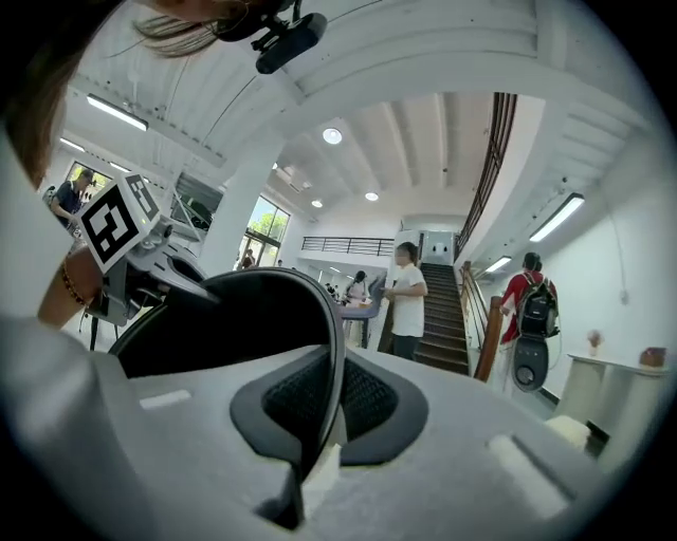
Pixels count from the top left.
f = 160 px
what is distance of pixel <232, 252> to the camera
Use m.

1.16 metres

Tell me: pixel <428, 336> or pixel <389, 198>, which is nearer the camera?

pixel <428, 336>

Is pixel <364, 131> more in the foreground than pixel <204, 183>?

no

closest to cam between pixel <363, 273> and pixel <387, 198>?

pixel <363, 273>

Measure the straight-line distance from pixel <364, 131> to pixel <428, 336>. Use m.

5.38 metres

